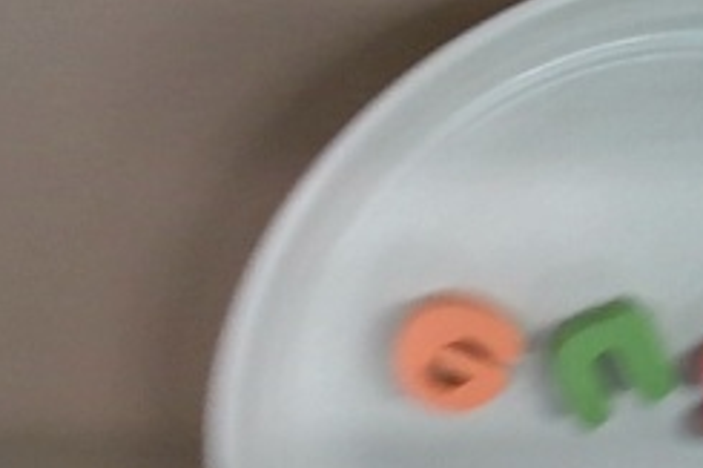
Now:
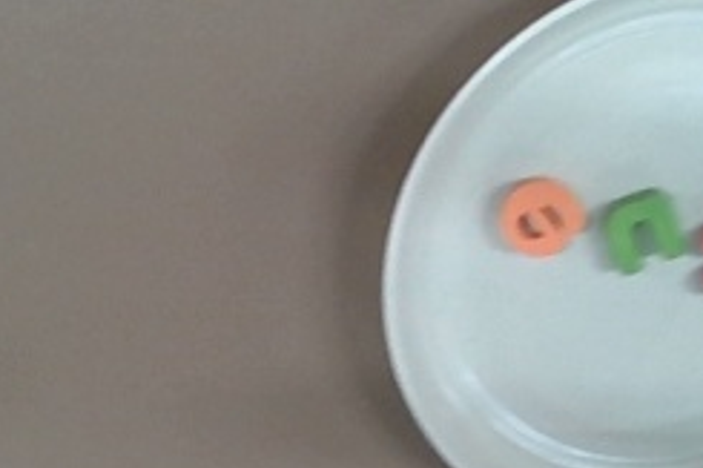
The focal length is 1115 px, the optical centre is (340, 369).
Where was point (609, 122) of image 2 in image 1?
[553, 202]
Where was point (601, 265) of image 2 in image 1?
[550, 412]
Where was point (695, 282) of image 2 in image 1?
[692, 427]
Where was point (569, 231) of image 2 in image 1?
[500, 367]
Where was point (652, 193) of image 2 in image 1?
[623, 306]
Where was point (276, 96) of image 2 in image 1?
[32, 191]
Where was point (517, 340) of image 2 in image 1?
out of view
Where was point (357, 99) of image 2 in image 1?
[159, 187]
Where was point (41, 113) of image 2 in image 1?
out of view
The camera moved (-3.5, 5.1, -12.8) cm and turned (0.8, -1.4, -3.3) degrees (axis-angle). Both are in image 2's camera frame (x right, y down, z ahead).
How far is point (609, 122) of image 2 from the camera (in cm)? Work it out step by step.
In image 1: (553, 202)
Lens distortion: small
Without the rotation = (553, 202) rotated by (-0.8, 1.4, 3.3) degrees = (590, 230)
Disparity in y = 230 - 122 = 108 px
Pixels from centre = 230 - 369 = -139 px
Depth = (focal length × move down - pixels from centre × move ahead) / disparity = (1115 × 5.1 - (-139) × (-12.8)) / 108 = (5686.5 - 1779.2) / 108 = 3907.3 / 108 = 36.2 cm
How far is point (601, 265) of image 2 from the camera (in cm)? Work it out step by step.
In image 1: (550, 412)
Lens distortion: small
Without the rotation = (550, 412) rotated by (-0.8, 1.4, 3.3) degrees = (575, 441)
Disparity in y = 441 - 265 = 176 px
Pixels from centre = 441 - 369 = 72 px
Depth = (focal length × move down - pixels from centre × move ahead) / disparity = (1115 × 5.1 - 72 × (-12.8)) / 176 = (5686.5 - (-921.6)) / 176 = 6608.1 / 176 = 37.5 cm
